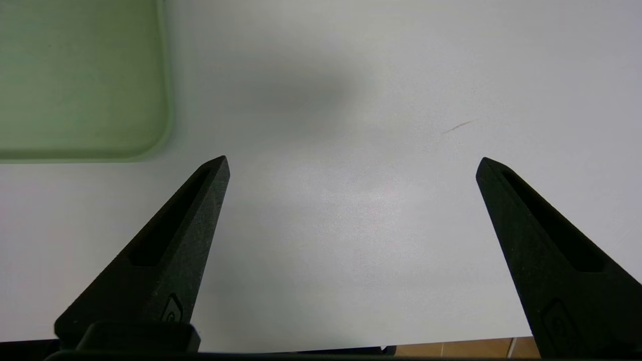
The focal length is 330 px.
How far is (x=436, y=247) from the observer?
261 millimetres

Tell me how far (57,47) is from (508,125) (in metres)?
0.31

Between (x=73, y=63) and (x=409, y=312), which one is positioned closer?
(x=73, y=63)

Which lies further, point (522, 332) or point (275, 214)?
point (522, 332)

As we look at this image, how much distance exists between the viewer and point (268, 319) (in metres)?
0.26

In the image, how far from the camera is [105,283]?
0.07 metres

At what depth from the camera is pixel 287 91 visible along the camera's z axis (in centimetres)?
22.3

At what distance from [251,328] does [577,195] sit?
285mm

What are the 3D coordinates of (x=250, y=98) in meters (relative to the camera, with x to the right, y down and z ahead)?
(-0.050, -0.058, 0.222)

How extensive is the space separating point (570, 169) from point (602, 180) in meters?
0.03

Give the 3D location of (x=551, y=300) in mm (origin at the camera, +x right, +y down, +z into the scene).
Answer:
(54, 28, 76)

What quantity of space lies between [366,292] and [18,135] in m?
0.27

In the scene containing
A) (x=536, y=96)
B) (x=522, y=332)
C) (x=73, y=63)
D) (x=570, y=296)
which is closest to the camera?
(x=570, y=296)

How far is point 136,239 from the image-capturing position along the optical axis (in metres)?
0.08

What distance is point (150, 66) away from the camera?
0.21 meters

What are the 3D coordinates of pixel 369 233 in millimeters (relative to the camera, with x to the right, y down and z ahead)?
(35, 40, 253)

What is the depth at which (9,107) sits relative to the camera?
0.685 ft

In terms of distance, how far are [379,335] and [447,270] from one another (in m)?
0.08

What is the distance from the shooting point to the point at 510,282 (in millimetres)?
274

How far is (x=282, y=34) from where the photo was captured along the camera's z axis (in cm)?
21.4

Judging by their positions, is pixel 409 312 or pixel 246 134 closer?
pixel 246 134

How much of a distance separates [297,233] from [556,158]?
0.21m

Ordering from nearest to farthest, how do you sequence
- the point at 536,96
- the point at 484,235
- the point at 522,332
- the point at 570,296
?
the point at 570,296 → the point at 536,96 → the point at 484,235 → the point at 522,332
